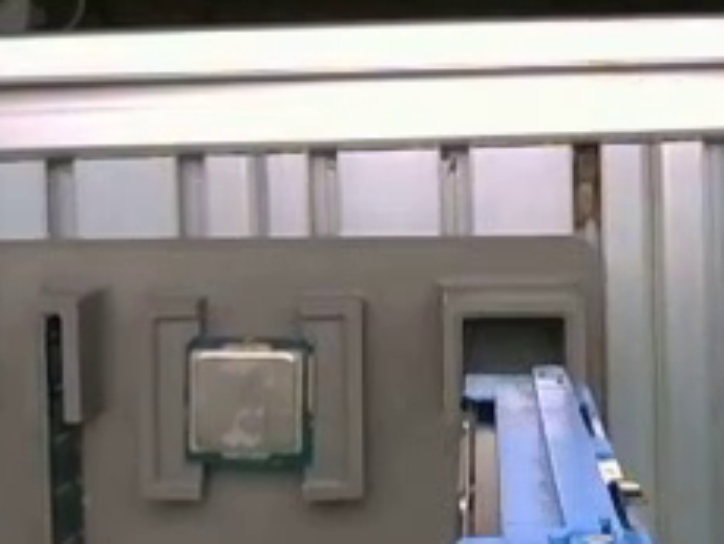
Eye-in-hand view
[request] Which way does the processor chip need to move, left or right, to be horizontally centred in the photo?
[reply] right
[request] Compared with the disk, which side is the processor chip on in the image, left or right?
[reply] left
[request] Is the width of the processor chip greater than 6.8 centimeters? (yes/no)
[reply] no
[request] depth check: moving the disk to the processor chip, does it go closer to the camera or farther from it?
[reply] farther
